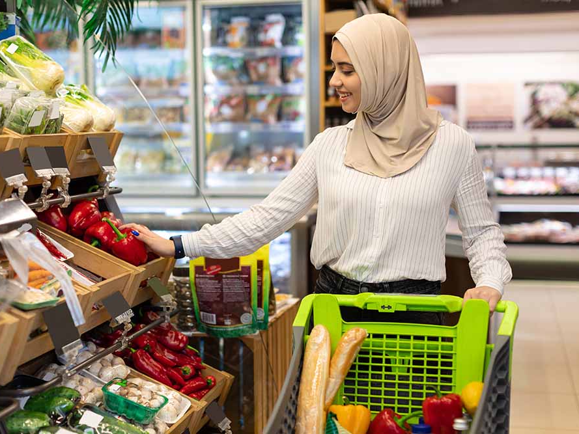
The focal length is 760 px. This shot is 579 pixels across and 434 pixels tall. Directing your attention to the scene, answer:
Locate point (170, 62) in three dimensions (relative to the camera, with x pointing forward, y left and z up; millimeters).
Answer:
(6032, 947, 1234)

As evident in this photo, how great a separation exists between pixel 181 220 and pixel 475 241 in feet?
5.11

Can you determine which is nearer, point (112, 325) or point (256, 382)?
point (112, 325)

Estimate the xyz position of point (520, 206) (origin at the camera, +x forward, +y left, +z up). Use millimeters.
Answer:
(7320, -2224, 100)

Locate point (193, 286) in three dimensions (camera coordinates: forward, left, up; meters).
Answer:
(2.83, 0.36, -0.26)

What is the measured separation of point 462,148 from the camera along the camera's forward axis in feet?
7.27

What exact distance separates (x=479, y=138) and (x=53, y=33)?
509 cm

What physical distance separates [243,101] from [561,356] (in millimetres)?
3005

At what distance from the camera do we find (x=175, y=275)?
9.89 feet

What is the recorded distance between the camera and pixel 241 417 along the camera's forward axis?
2.93 meters

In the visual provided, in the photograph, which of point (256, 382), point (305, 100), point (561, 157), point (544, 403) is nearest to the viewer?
point (256, 382)

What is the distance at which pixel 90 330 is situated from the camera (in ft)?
8.07

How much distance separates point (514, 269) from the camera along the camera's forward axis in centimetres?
730

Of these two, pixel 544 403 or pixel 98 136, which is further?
pixel 544 403

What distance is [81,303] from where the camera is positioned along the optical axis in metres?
1.88

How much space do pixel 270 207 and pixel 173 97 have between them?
152 inches

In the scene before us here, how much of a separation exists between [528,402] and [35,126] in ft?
10.6

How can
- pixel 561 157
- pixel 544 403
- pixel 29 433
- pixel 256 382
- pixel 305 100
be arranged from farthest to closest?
pixel 561 157
pixel 305 100
pixel 544 403
pixel 256 382
pixel 29 433

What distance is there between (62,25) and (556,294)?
16.7ft

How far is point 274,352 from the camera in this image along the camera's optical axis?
310 cm

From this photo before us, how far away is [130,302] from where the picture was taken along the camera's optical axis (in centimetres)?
219

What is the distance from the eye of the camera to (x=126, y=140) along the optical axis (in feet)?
20.2

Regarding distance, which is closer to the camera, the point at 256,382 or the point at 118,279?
the point at 118,279
